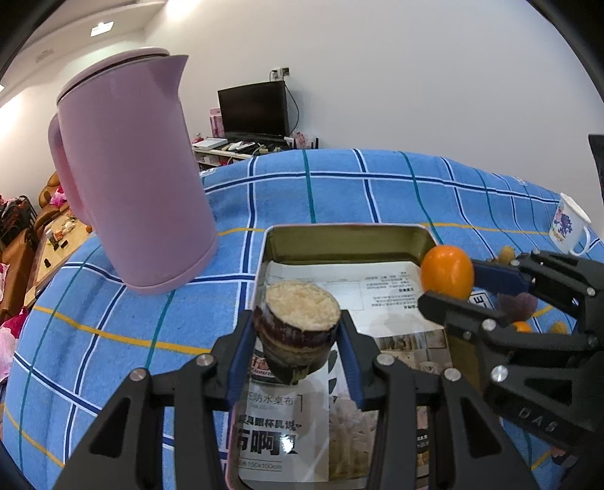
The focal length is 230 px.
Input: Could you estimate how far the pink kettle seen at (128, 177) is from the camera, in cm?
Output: 13.7 cm
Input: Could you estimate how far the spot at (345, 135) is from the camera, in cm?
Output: 134.7 cm
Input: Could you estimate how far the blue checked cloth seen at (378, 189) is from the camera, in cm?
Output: 28.4 cm
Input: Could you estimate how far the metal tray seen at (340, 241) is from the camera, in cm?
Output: 20.8 cm
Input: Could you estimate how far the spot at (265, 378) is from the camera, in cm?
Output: 14.0 cm
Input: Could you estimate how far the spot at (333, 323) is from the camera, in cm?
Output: 9.7 cm
